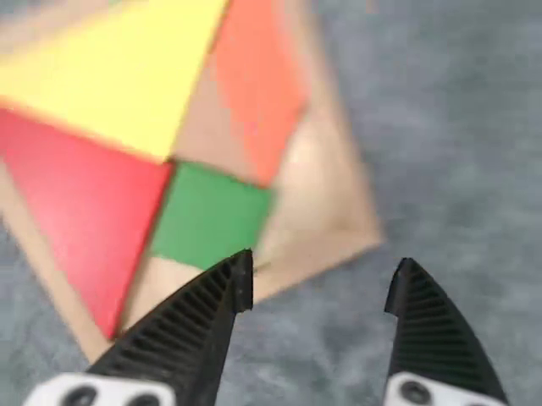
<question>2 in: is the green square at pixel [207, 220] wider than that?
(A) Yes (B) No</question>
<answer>(B) No</answer>
